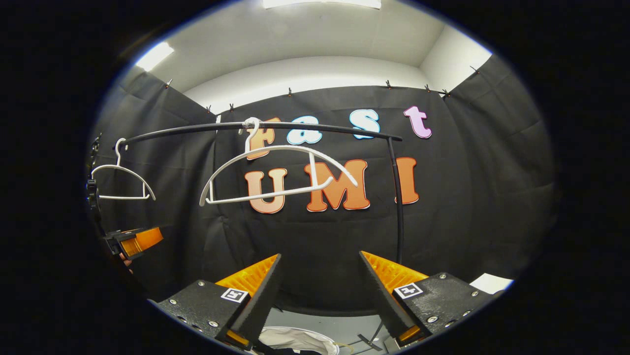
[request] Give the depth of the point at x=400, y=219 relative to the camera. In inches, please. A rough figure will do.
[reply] 16 inches
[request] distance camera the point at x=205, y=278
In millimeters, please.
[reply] 685 millimeters
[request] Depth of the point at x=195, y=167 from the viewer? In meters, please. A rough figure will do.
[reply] 0.89 meters
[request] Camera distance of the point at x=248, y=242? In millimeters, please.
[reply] 1006 millimeters
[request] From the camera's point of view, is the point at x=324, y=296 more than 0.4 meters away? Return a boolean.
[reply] true
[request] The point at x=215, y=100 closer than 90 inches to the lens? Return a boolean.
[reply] true
